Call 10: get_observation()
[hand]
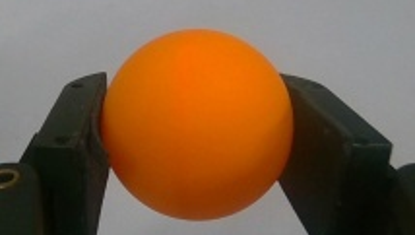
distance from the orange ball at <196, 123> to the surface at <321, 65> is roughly 21.7 cm
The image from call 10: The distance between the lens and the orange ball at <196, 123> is 8.3 cm.
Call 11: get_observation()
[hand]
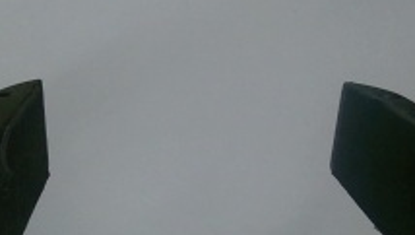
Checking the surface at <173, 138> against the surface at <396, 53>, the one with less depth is the surface at <173, 138>.
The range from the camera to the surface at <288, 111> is 28.8 cm.
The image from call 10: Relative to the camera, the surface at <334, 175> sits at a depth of 8.2 cm.
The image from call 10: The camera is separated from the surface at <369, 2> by 31.3 cm.
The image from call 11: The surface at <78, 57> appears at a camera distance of 25.9 cm.
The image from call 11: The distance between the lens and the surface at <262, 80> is 29.2 cm.
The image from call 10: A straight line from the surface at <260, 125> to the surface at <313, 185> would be 1.6 cm long.
